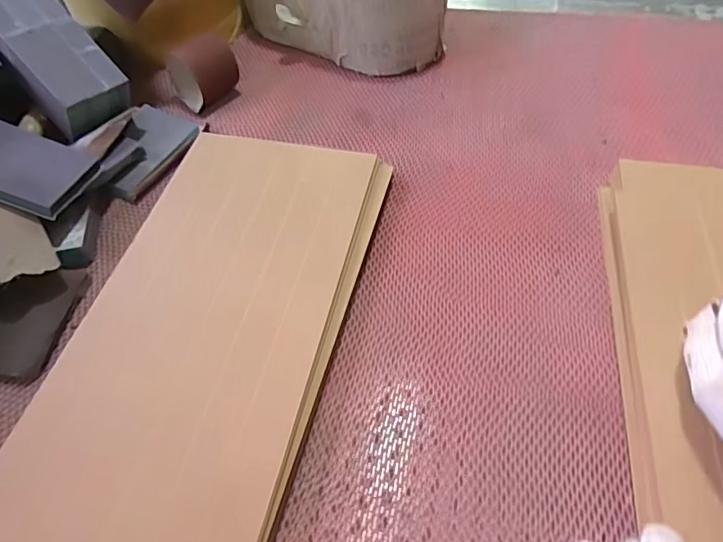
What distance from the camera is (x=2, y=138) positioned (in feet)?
1.53

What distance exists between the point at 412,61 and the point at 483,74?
9.1 cm

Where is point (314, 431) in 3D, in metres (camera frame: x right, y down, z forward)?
(-0.037, 0.124, 0.370)

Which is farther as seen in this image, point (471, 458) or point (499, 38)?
point (499, 38)

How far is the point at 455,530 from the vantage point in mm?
330

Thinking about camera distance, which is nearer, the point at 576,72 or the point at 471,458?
the point at 471,458

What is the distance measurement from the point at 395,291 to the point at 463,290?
63mm

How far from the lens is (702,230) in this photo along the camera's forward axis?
424mm

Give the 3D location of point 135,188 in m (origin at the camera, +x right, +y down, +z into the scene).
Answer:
(-0.244, -0.089, 0.515)

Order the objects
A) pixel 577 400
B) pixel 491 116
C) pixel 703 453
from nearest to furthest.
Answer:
pixel 703 453, pixel 577 400, pixel 491 116

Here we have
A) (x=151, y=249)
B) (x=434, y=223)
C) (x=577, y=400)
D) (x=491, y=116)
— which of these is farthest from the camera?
(x=491, y=116)

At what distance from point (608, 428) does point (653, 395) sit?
40 millimetres

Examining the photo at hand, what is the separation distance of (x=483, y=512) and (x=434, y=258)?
0.22 metres

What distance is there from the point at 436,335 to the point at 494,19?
1.633 feet

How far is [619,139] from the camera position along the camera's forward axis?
53.4cm

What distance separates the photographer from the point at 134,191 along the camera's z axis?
0.51 m

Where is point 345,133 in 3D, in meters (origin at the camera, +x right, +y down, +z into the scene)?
(-0.018, -0.160, 0.560)

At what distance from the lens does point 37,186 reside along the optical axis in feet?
1.47

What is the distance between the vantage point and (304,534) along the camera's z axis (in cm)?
33.3

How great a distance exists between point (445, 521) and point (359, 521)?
59 millimetres

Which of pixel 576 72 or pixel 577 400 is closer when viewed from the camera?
pixel 577 400

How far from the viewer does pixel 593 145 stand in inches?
20.90

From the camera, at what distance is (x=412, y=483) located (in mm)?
350
